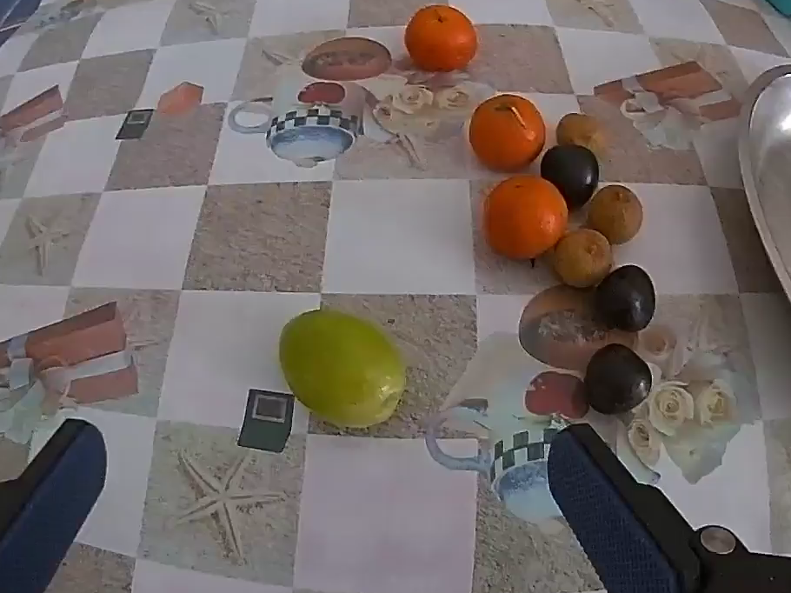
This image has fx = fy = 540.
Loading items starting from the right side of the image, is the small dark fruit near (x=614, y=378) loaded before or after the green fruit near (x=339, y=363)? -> Before.
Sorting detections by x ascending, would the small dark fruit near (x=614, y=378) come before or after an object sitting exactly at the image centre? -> After.
